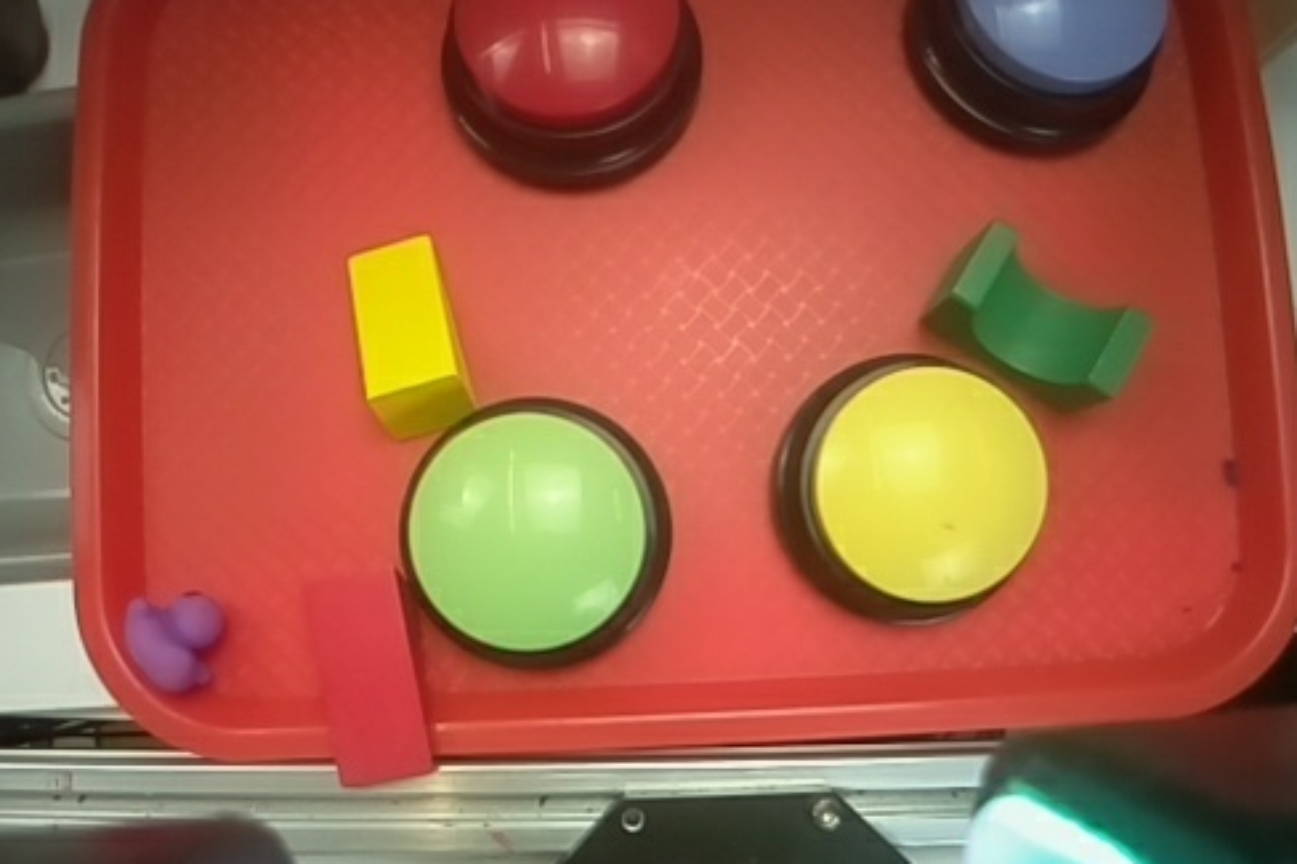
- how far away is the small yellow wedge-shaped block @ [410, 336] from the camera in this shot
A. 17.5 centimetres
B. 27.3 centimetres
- B. 27.3 centimetres
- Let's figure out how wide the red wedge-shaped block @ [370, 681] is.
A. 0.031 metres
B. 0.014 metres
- A. 0.031 metres
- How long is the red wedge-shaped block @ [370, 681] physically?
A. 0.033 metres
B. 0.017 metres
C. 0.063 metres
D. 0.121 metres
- C. 0.063 metres
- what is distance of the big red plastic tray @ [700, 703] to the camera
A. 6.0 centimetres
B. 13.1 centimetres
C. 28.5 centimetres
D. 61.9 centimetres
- C. 28.5 centimetres
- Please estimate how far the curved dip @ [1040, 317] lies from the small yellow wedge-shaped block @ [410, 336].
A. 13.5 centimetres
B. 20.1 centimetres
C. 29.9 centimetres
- B. 20.1 centimetres
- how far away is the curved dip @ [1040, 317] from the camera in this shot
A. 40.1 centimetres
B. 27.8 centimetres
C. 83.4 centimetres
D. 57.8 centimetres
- B. 27.8 centimetres
